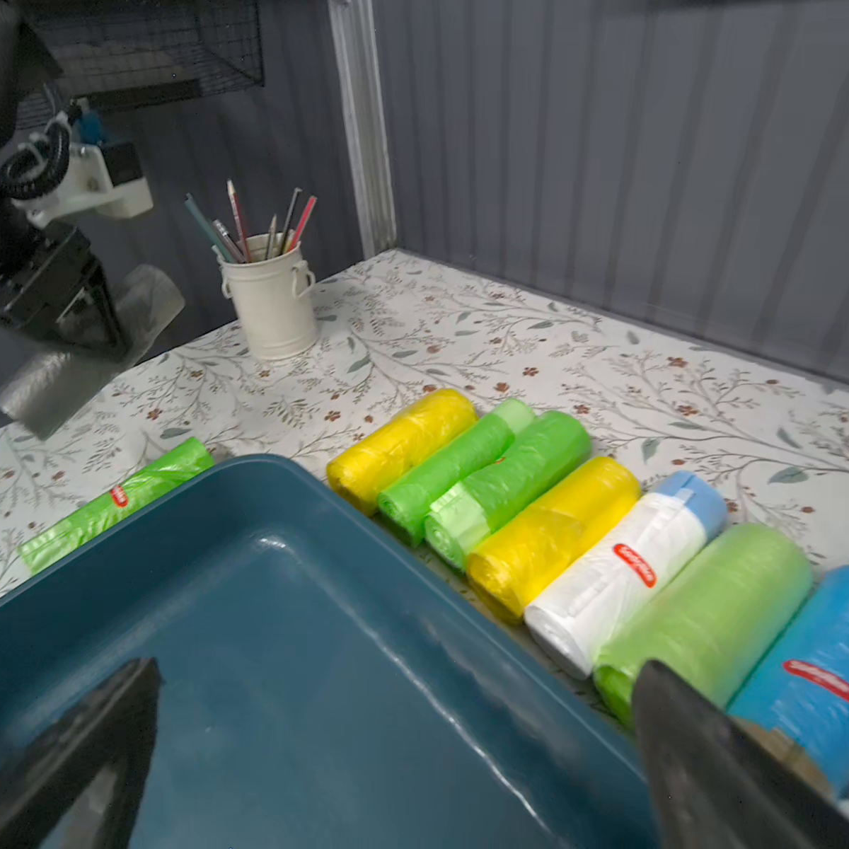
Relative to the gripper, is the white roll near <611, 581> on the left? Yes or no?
no
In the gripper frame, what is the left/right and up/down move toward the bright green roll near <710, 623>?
right 15.8 centimetres, down 10.9 centimetres
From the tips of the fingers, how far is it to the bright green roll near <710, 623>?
22.2 centimetres
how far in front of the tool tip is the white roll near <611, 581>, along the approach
14.2 centimetres
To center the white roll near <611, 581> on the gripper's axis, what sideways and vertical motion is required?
right 11.9 centimetres, down 11.2 centimetres
